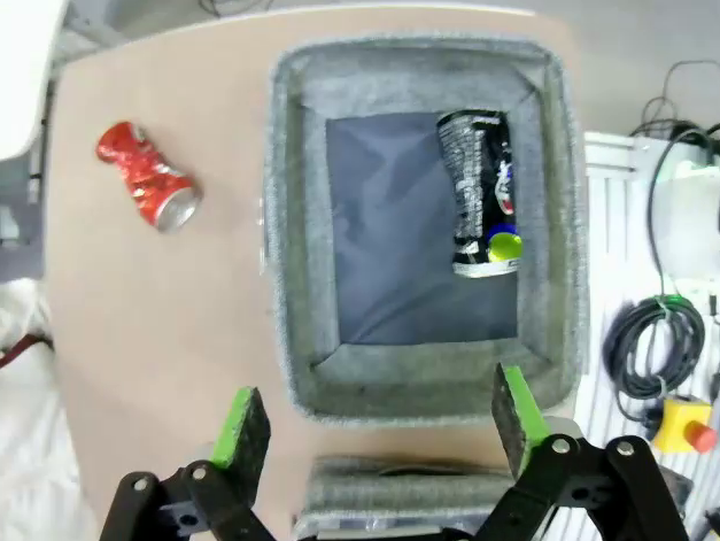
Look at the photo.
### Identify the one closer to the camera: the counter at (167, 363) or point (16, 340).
the counter at (167, 363)

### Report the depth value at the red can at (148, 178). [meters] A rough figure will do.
approximately 0.35 meters

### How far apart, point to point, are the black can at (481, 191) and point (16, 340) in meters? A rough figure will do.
approximately 0.66 meters

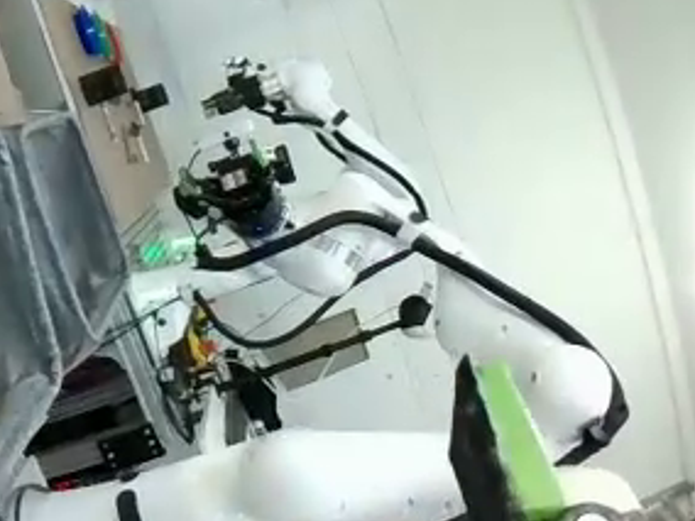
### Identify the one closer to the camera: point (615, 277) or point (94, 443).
point (94, 443)

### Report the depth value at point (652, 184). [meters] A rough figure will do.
approximately 3.56 meters

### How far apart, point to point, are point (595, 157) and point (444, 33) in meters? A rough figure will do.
approximately 0.83 meters

